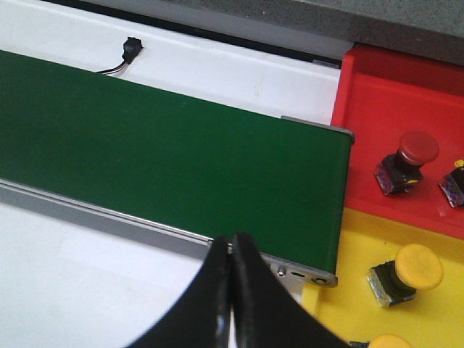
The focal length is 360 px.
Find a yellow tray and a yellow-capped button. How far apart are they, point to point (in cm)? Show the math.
Yellow tray: pixel (341, 318), depth ≈ 33.8 cm
Yellow-capped button: pixel (408, 274), depth ≈ 28.7 cm
Gap in the image plane ≈ 6.8 cm
Depth gap = 33.8 − 28.7 = 5.1 cm
Distance = √(gap in the image plane² + depth gap²) = √(6.8² + 5.1²) = 8.5 cm
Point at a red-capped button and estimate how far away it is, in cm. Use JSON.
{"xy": [407, 163], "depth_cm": 36.1}
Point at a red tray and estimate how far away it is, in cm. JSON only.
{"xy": [384, 87], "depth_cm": 49.6}
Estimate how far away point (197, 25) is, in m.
0.538
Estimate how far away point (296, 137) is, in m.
0.364
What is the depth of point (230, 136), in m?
0.362
